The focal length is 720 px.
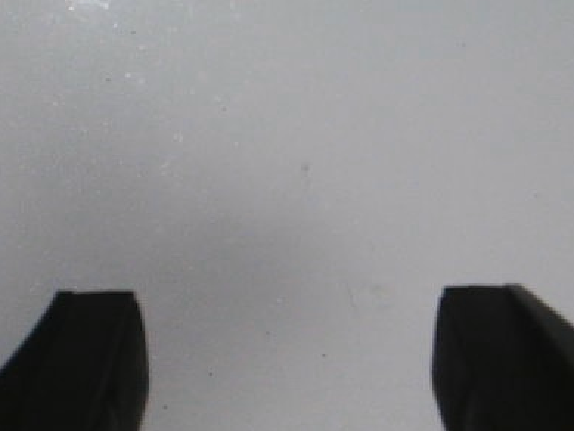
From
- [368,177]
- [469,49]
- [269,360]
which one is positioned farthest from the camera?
[469,49]

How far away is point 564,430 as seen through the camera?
8.3 centimetres

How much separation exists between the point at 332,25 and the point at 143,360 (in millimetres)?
273

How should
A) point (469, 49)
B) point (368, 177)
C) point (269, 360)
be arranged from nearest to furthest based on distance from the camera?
point (269, 360)
point (368, 177)
point (469, 49)

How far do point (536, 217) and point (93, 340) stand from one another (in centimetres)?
28.2

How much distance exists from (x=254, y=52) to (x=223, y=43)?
1.5cm

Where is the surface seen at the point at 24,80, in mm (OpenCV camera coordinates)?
(-119, -61, 325)

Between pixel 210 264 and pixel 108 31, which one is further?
pixel 108 31

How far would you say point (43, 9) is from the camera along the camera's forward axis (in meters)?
0.335

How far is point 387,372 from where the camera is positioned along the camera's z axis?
1.023ft

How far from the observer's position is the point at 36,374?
88 millimetres

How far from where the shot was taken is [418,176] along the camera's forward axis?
336mm

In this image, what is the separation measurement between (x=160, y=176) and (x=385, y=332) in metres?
0.119

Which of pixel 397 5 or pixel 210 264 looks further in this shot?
pixel 397 5

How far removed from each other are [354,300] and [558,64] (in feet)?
0.525

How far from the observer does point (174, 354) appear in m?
0.303

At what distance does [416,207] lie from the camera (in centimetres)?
33.2

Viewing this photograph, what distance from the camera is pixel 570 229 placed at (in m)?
0.339

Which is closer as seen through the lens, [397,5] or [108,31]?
[108,31]

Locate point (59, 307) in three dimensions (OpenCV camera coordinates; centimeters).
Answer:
(-3.1, 1.2, 9.9)

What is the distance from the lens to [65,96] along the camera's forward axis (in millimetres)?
325

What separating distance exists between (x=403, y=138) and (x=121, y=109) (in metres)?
0.131

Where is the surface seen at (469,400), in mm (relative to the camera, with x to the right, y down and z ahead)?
(23, 23, 95)
